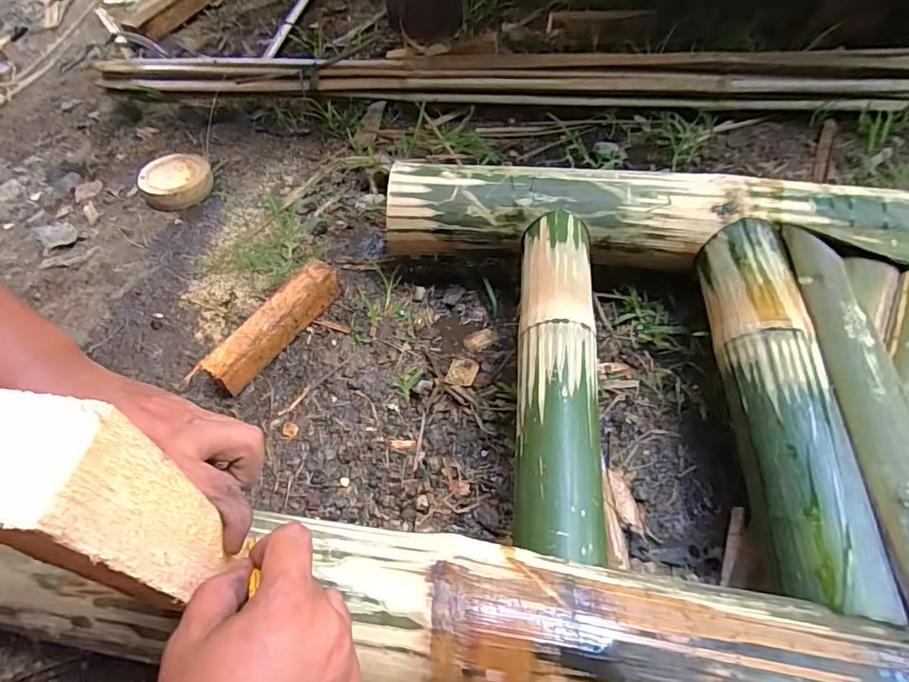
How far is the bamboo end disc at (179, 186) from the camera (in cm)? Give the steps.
Edges: (136, 182), (213, 182)
True size ≈ 12.0 cm
Size in the image = 213 − 136 = 77 px
Focal length ≈ 510 px
Depth = focal length × true size / size in the image = 510 × 12.0 / 77 = 79.5 cm
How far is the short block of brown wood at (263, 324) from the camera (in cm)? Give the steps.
Edges: (215, 382), (333, 268)
True size ≈ 18.8 cm
Size in the image = √((333 − 215)² + (382 − 268)²) = 164 px
Depth = focal length × true size / size in the image = 510 × 18.8 / 164 = 58.5 cm
